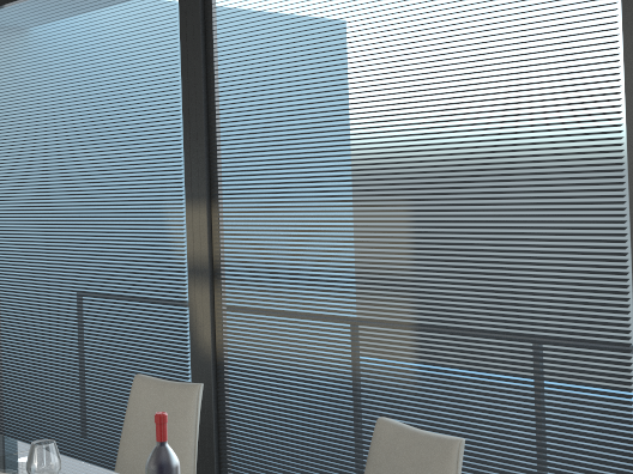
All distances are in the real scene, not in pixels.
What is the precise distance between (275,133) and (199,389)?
4.18 feet

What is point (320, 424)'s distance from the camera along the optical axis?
4030 mm

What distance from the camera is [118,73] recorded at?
193 inches

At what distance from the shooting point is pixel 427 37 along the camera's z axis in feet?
11.8

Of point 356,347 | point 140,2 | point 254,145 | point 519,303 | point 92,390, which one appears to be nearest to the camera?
point 519,303

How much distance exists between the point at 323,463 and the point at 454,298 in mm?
910

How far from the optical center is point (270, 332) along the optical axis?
422cm

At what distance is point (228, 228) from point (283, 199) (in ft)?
1.19

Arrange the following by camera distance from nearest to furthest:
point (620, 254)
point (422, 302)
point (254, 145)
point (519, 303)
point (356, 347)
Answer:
point (620, 254) < point (519, 303) < point (422, 302) < point (356, 347) < point (254, 145)

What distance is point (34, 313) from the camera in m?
5.57

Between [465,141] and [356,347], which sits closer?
[465,141]

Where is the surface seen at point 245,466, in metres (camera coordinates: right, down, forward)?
(-0.29, 0.93, 4.37)

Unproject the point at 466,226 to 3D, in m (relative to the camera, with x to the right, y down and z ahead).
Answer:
(0.49, -0.03, 3.50)

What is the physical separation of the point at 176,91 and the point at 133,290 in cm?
97

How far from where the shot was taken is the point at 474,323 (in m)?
3.50

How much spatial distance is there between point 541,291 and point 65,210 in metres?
2.75

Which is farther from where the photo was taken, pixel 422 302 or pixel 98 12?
pixel 98 12

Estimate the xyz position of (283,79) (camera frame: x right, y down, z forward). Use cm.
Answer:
(-13, -61, 411)

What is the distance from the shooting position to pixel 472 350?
354 centimetres

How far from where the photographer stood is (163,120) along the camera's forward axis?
15.3 feet

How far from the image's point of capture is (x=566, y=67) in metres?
3.19

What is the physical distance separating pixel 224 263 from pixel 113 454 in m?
1.26

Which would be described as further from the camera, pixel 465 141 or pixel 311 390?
pixel 311 390
